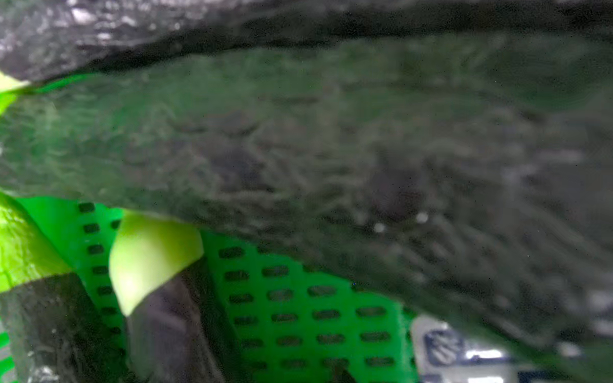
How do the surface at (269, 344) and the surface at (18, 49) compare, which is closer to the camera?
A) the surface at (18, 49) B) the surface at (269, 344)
A
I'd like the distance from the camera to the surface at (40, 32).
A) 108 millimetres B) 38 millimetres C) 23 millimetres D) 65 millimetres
D
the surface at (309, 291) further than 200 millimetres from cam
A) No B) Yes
A
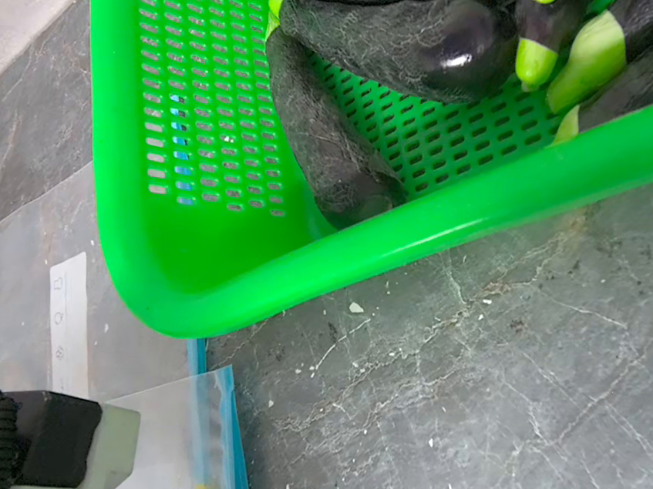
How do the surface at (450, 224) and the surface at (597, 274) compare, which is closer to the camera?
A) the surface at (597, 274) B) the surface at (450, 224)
B
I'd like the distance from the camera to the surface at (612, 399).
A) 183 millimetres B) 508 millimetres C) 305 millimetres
A
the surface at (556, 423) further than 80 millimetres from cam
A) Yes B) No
A
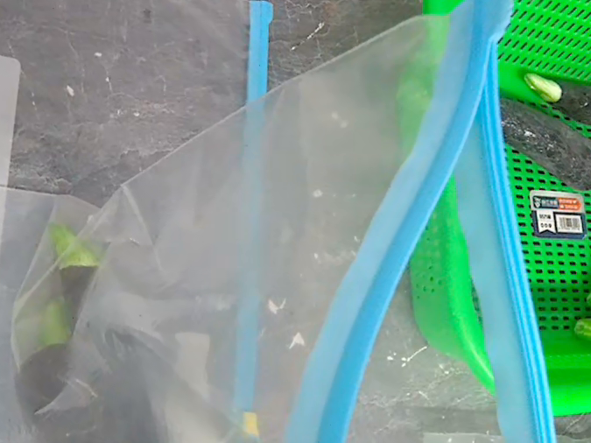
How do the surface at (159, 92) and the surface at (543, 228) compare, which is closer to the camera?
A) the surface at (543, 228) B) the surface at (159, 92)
B
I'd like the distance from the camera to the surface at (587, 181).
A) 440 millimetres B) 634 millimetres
A
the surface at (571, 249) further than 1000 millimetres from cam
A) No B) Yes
A
